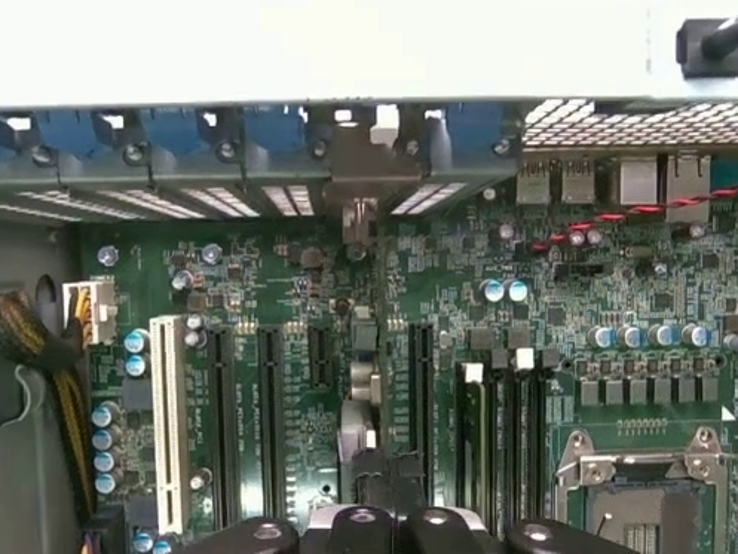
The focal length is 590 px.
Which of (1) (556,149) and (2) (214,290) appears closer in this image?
(1) (556,149)

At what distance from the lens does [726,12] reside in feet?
0.312

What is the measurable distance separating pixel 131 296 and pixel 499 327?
152 millimetres

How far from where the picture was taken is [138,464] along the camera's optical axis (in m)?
0.235

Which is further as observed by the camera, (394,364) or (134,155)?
(394,364)

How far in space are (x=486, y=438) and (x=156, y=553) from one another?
5.67 inches

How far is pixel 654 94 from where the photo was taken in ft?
0.310

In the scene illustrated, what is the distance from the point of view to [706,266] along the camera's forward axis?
250 millimetres

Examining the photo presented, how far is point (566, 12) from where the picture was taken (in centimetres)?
9.2

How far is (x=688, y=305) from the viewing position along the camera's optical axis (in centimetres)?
25.0

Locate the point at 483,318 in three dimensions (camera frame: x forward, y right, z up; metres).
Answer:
(0.245, 0.047, -0.018)

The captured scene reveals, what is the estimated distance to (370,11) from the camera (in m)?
0.090

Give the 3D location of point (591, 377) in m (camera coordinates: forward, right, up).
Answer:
(0.248, 0.094, -0.043)

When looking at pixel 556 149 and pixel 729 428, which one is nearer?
pixel 556 149

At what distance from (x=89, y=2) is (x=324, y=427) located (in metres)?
0.188

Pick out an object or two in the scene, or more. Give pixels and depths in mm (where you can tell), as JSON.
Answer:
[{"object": "card", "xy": [363, 434]}, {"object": "green motherboard", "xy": [327, 339], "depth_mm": 232}]

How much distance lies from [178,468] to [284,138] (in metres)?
0.158

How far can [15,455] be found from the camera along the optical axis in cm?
19.2
